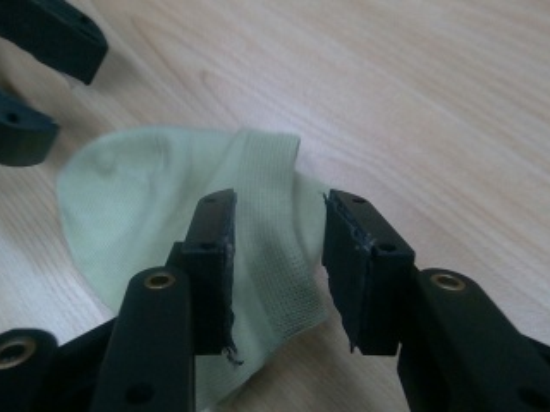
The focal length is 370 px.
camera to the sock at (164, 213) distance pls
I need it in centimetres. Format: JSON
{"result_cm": 11.5}
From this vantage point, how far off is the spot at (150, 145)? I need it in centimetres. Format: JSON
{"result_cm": 12.5}
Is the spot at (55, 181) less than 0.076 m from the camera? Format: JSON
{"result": false}
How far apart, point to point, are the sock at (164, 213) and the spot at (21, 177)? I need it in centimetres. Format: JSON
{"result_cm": 7.0}
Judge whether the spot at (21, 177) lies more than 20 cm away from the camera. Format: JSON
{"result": false}
